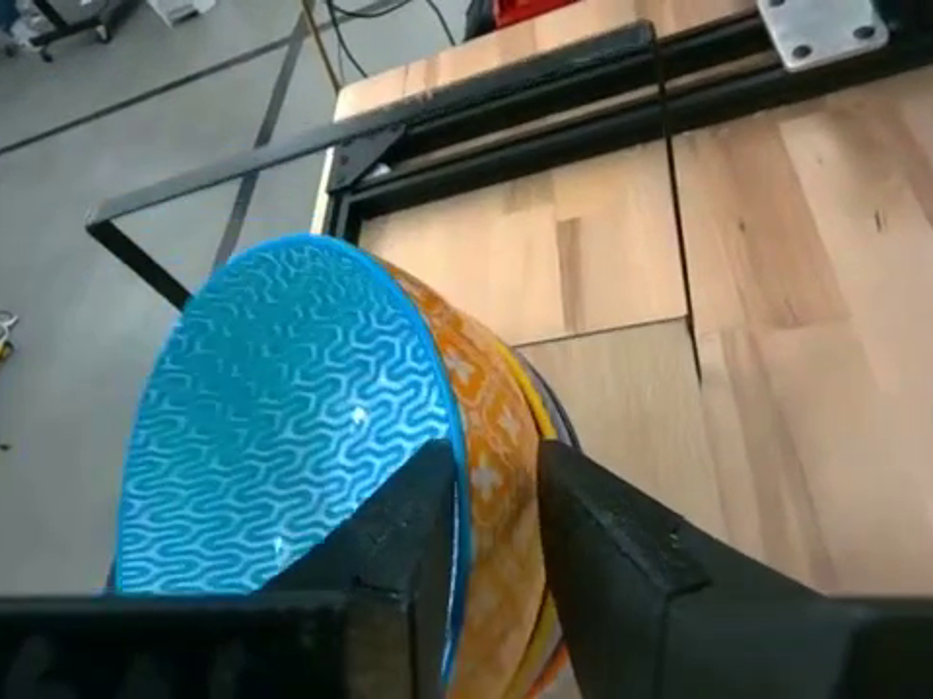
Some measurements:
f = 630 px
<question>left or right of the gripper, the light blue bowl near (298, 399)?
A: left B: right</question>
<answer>A</answer>
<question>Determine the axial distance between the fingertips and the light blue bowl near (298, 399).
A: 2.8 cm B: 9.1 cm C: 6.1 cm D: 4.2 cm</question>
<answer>C</answer>
